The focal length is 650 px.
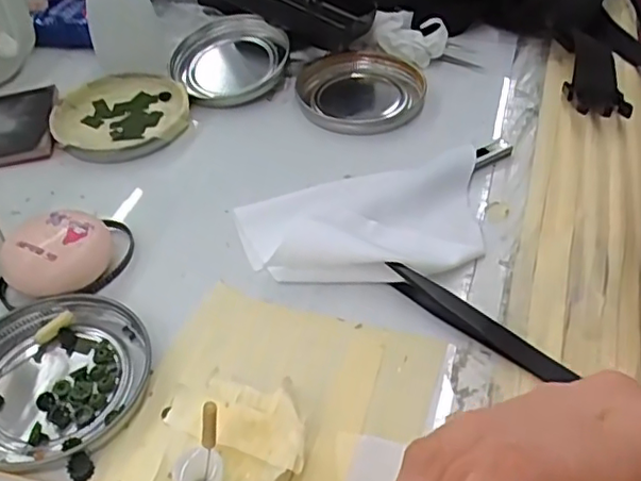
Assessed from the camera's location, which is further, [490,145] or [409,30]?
[409,30]

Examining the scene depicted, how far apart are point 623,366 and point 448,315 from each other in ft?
0.239

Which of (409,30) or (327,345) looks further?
(409,30)

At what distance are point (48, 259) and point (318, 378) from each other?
0.130 metres

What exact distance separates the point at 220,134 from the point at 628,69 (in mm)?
259

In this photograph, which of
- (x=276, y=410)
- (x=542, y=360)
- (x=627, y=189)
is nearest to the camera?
(x=276, y=410)

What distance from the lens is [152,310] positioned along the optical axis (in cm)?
29.4

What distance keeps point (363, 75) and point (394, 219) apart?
142 millimetres

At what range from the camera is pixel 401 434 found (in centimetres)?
24.4

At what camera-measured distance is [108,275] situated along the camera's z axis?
0.999 ft

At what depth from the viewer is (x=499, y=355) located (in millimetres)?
268

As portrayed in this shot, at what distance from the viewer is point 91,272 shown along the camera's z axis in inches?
11.64

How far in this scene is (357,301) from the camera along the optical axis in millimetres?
291

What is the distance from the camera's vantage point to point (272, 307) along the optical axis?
0.964ft

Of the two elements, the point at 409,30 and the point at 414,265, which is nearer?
the point at 414,265

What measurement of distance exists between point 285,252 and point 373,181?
0.235ft

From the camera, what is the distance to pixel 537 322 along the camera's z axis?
0.277m

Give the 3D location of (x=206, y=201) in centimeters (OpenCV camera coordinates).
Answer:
(-6.1, -2.1, 34.9)

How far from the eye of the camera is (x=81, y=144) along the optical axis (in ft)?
1.259

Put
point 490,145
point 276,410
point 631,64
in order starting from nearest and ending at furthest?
point 276,410 < point 490,145 < point 631,64

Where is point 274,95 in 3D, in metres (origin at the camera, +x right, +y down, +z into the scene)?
(-0.029, -0.092, 0.415)

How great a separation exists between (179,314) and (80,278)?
0.156 feet

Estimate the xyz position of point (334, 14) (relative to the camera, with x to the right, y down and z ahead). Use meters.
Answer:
(0.009, -0.152, 0.440)
